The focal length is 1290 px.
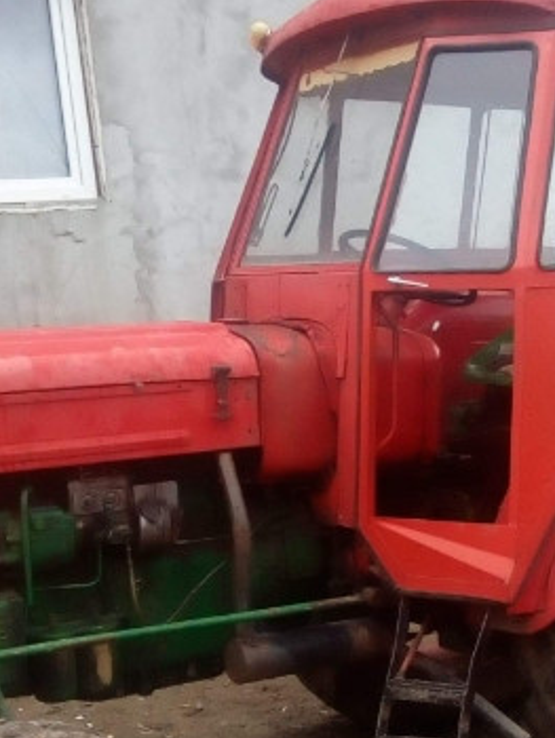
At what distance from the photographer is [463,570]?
2761mm

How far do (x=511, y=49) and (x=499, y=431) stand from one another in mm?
884

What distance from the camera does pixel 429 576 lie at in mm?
2810

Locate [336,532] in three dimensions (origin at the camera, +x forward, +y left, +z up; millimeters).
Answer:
(3157, -145, -403)

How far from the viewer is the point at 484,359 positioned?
10.2 feet

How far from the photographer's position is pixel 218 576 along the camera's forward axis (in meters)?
3.07

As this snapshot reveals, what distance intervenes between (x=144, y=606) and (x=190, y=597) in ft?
0.39

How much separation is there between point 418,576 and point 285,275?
2.68ft

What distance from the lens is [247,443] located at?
2895mm

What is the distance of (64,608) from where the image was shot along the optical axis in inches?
113

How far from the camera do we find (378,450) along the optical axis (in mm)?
2950

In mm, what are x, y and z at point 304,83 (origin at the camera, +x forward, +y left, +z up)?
(3320, -70, 704)

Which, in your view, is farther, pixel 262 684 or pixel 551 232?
pixel 262 684

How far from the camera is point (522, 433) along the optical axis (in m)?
2.73

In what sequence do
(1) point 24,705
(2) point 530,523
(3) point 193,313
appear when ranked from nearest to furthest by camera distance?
1. (2) point 530,523
2. (1) point 24,705
3. (3) point 193,313

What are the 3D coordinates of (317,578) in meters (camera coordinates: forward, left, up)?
(3.21, -0.10, -0.53)

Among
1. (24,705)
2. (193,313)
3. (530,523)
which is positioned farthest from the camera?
(193,313)

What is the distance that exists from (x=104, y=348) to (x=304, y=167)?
0.81m

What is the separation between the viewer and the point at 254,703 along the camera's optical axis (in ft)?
14.0

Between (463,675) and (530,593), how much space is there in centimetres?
30

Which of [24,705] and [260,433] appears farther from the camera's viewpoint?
[24,705]

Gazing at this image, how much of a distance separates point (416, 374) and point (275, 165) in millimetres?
743

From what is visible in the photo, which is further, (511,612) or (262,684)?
(262,684)
